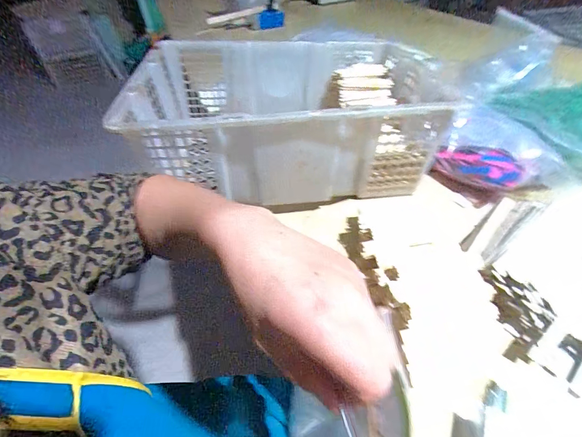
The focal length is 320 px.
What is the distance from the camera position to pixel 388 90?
2.027 ft

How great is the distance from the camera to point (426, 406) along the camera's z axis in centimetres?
32.3

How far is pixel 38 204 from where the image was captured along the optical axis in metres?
0.240

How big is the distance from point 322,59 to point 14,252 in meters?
0.662

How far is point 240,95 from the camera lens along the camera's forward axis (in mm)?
830

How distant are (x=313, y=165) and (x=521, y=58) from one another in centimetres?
54.7

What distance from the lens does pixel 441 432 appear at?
30.8cm

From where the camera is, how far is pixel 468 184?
1.724ft

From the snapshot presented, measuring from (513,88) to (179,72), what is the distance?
70.8 centimetres

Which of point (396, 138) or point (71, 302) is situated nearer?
point (71, 302)

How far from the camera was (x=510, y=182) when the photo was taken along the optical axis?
488 millimetres

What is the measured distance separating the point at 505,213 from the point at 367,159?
0.229m

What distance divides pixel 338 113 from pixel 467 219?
0.278 meters

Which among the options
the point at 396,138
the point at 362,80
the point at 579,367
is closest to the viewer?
the point at 579,367

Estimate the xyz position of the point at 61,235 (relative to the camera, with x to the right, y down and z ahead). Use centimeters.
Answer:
(-17.5, 1.3, 24.2)

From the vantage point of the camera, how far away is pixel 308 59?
0.682 meters

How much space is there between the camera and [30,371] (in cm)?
19.2

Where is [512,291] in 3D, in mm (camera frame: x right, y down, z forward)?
(255, 84, 364)

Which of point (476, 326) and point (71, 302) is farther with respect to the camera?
point (476, 326)

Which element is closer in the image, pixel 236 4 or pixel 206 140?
pixel 206 140

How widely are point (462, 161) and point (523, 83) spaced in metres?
0.310

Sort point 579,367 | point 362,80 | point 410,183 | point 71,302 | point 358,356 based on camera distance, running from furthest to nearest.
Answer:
point 362,80, point 410,183, point 579,367, point 71,302, point 358,356

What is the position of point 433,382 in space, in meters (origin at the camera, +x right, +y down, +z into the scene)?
(0.151, 0.174, 0.335)
